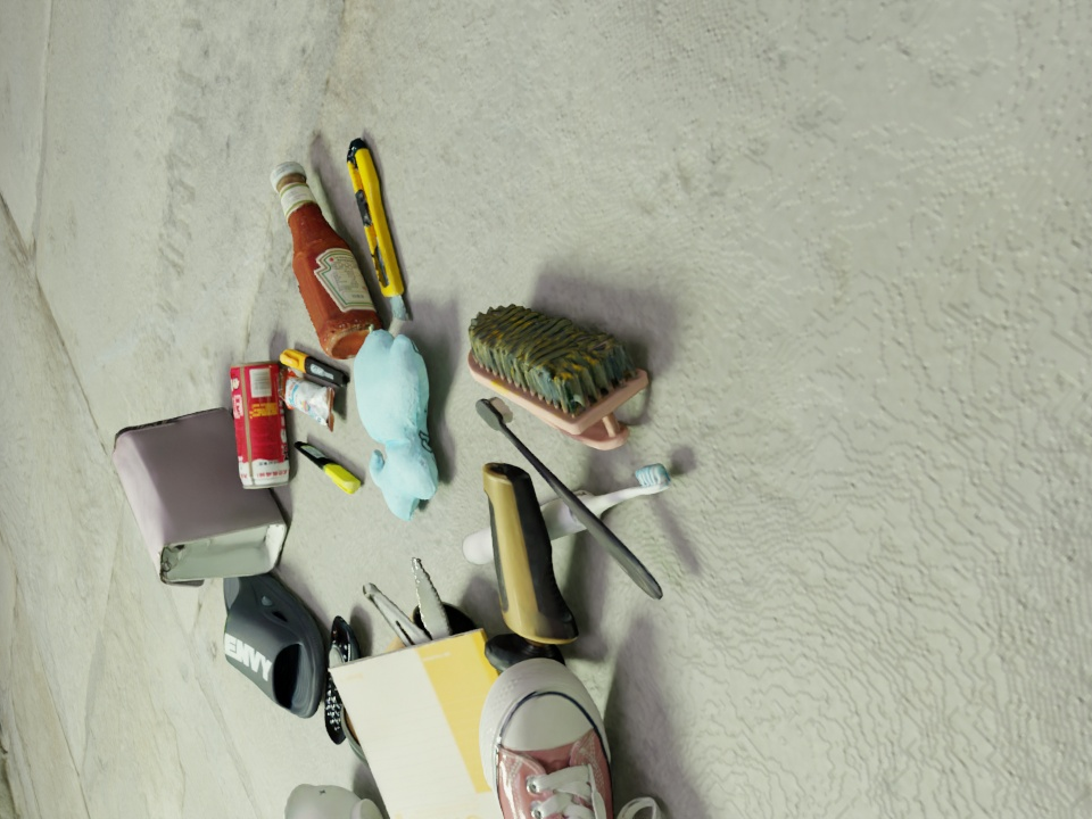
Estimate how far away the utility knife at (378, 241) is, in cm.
90.6
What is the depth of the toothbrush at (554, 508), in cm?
72.0
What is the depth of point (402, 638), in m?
0.81
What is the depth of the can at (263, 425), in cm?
111.2
